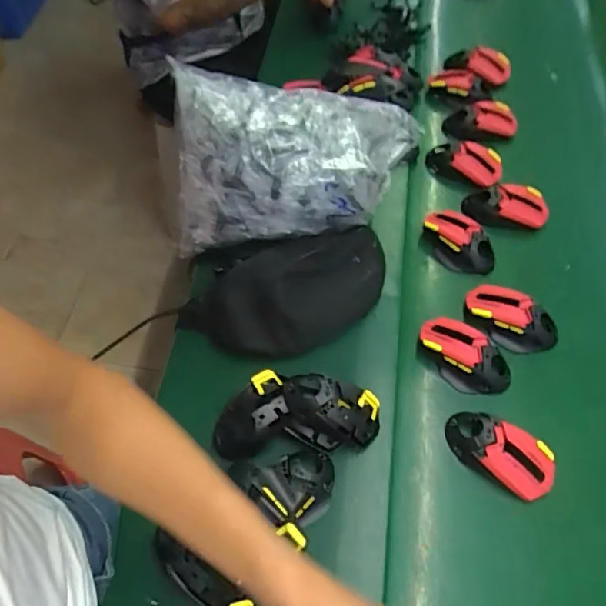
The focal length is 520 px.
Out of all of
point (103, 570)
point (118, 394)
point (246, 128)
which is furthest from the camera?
point (246, 128)

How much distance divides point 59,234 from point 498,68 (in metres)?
1.36

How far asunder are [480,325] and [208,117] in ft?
1.45

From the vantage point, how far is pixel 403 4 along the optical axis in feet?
3.33

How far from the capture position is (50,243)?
1647 mm

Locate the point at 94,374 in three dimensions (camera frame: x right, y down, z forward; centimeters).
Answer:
(-15.5, 5.3, 37.3)

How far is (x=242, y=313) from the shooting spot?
67.4 centimetres

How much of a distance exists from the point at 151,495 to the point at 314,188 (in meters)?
0.44

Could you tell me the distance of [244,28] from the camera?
3.745 ft

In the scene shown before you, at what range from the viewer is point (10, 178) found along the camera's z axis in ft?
5.42

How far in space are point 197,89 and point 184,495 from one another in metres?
0.49

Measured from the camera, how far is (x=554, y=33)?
1.18 metres

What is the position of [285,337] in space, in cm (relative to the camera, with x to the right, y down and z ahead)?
(-2.3, 4.5, 67.3)

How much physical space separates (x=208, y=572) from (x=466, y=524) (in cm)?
28.1

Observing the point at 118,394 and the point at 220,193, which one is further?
the point at 220,193

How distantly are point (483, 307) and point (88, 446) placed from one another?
0.52 m

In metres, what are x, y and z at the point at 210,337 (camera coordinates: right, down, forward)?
(-0.125, 0.047, 0.684)

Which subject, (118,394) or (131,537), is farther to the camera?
(131,537)

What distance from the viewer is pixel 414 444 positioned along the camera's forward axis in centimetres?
61.8

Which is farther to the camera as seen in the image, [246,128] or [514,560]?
[246,128]

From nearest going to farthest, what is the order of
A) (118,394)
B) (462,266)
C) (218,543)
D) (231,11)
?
(218,543) < (118,394) < (462,266) < (231,11)

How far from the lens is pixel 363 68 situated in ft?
2.76

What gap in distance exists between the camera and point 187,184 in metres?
0.70
